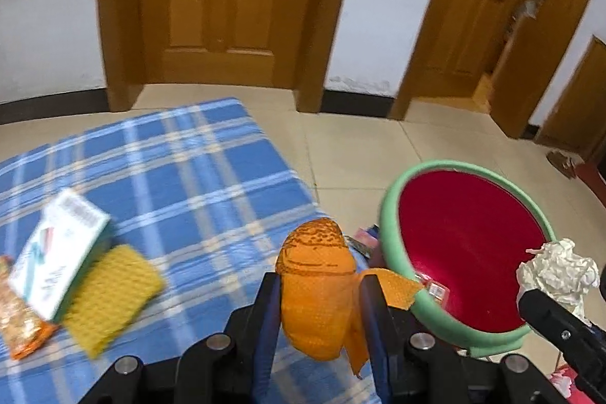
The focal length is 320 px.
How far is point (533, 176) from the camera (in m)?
1.482
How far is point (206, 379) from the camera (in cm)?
5.9
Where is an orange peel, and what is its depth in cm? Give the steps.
Location: (319, 288)
Edges: (294, 347), (355, 262)
Size in the image = √((355 - 294)² + (347 - 262)²) = 105 px
Physical size ≈ 3.9 cm
Depth = focal length · physical size / size in the image = 320 · 3.9 / 105 = 11.9 cm
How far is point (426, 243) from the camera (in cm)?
49.6
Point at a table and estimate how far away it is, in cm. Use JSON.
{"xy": [185, 169], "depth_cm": 28.4}
